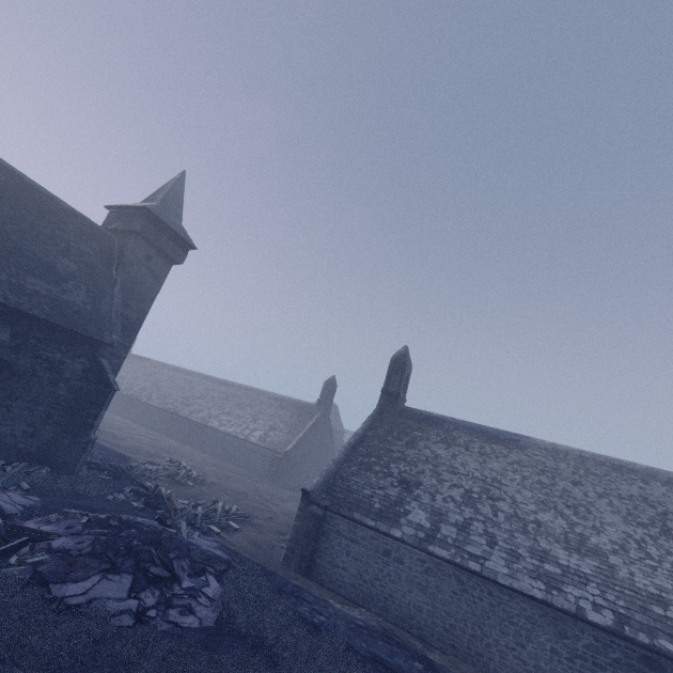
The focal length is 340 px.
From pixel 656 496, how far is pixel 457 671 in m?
11.9

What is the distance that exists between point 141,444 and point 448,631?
2949cm

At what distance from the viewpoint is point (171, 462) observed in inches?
1037

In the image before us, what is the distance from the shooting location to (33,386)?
1564 cm

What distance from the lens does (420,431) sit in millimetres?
20064

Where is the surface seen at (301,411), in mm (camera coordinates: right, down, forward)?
(-4241, 9270, 41514)

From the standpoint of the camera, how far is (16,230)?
15.8 m

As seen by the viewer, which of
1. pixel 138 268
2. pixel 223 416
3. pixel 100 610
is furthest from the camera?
pixel 223 416

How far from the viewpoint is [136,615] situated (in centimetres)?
877

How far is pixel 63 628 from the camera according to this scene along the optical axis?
24.1ft

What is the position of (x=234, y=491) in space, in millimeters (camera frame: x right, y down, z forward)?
(-7611, 11645, 25353)

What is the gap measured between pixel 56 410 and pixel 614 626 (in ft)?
78.3

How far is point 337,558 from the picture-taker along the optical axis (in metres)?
14.7

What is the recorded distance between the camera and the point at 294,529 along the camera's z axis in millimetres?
15461

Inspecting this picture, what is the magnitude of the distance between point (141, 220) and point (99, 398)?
1081cm

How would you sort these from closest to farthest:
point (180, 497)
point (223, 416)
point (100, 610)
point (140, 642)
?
point (140, 642) → point (100, 610) → point (180, 497) → point (223, 416)

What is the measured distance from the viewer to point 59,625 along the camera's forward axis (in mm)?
7354

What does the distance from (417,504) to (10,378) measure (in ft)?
61.7

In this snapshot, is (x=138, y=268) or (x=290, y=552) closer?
(x=290, y=552)

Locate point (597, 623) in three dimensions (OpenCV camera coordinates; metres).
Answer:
(8.32, 9.17, 10.90)

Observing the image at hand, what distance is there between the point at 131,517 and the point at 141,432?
28.2 meters

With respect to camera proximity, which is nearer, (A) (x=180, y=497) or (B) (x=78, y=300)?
(B) (x=78, y=300)

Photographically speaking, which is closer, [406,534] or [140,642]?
[140,642]
